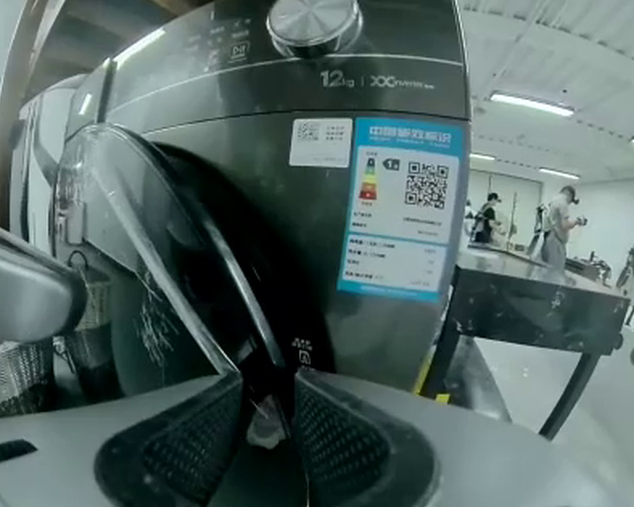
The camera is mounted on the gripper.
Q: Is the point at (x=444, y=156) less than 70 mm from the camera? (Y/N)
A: N.
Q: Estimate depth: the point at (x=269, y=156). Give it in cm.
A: 16.0 cm.
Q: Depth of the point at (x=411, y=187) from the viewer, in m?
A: 0.145 m.
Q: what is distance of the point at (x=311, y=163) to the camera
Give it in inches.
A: 6.1 in.
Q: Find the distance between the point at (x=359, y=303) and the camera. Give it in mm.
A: 159 mm.
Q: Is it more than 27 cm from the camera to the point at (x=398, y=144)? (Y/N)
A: N.
